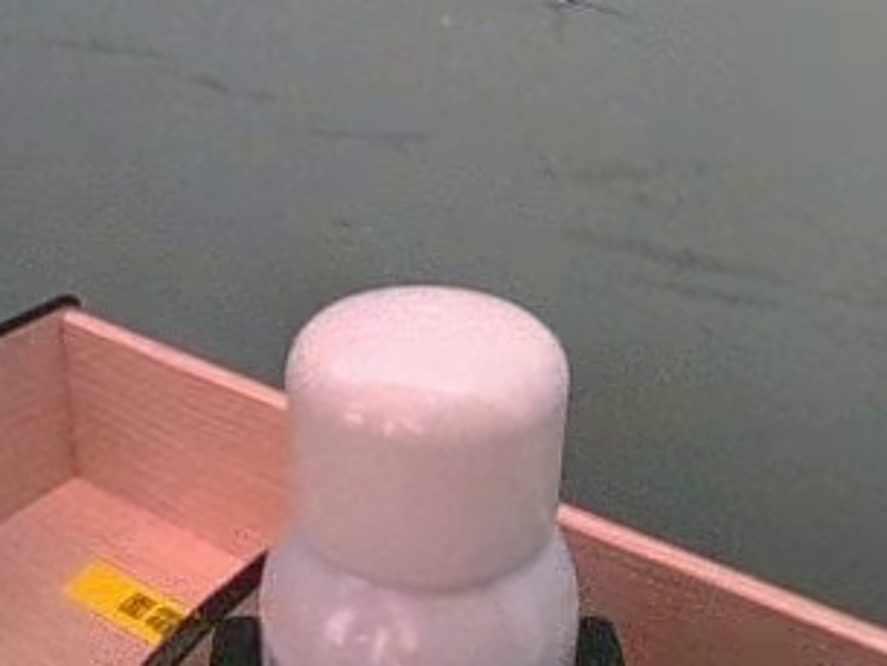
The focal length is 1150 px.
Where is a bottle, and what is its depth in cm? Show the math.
Position in the image: (417, 594)
Edge pixels: (259, 602), (573, 588)
Span in the image = √((573 - 259)² + (602 - 588)²) = 314 px
Physical span ≈ 3.8 cm
Distance from the camera = focal length · physical span / span in the image = 1150 · 3.8 / 314 = 13.9 cm
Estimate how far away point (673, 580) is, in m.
0.228
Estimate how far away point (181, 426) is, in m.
0.301
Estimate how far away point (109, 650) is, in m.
0.274
